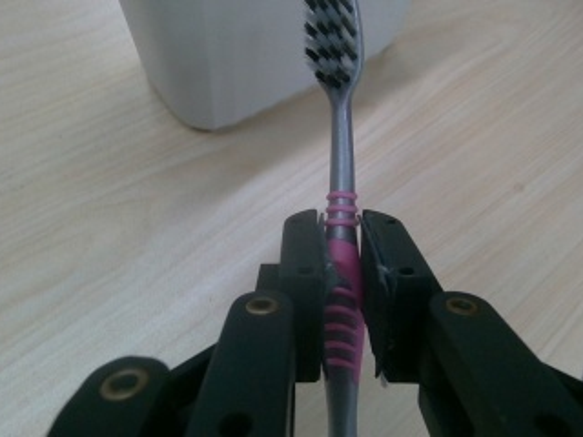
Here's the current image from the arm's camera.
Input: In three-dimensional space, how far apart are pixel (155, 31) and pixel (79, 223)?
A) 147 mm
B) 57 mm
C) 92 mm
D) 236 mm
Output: C)
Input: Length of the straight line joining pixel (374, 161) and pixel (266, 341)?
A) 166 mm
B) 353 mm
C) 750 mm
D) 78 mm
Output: A)
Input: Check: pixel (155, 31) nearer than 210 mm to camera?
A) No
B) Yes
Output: B)
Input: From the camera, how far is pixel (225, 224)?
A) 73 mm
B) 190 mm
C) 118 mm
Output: B)
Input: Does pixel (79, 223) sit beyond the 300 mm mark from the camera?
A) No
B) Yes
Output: A)
